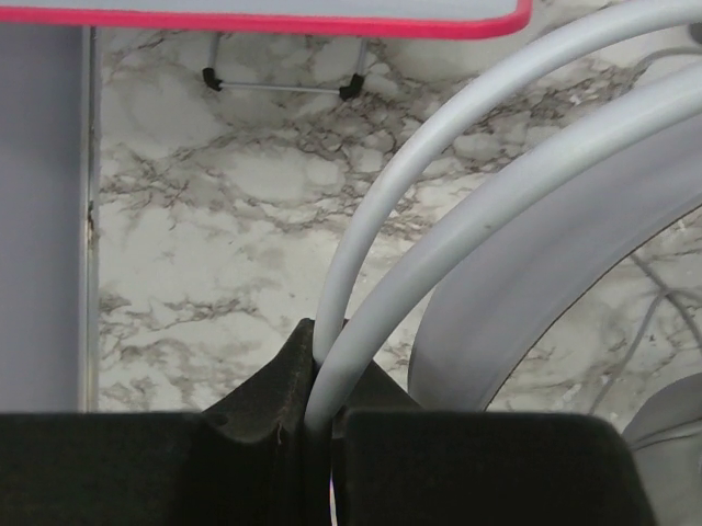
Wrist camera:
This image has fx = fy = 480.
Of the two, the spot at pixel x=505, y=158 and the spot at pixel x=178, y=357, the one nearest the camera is the spot at pixel x=505, y=158.
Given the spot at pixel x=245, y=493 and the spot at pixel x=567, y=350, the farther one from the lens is the spot at pixel x=567, y=350.
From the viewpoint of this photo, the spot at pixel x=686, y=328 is 13.9 inches away.
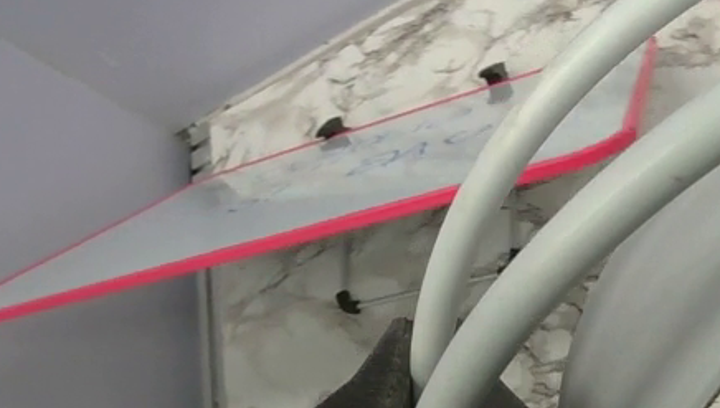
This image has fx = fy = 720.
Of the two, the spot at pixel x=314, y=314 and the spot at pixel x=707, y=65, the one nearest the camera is the spot at pixel x=707, y=65.
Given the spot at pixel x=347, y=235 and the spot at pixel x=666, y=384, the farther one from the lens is the spot at pixel x=347, y=235.
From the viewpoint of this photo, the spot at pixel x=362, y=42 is 27.0 inches away.
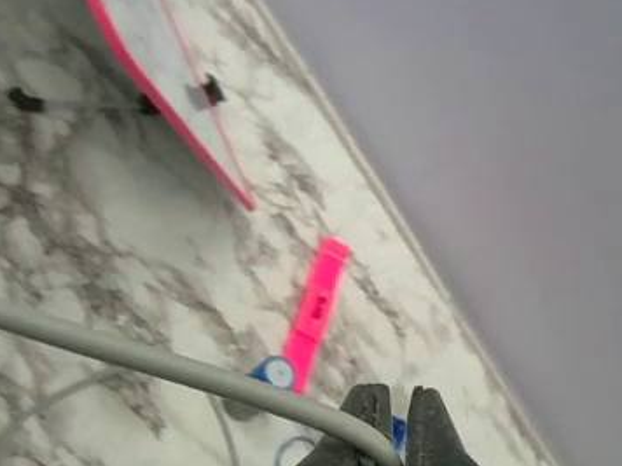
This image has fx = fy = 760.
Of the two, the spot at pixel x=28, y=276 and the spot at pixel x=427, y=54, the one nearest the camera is the spot at pixel x=28, y=276.
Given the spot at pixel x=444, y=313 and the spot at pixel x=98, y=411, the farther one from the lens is the spot at pixel x=444, y=313.
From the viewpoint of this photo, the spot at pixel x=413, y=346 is 27.7 inches away.
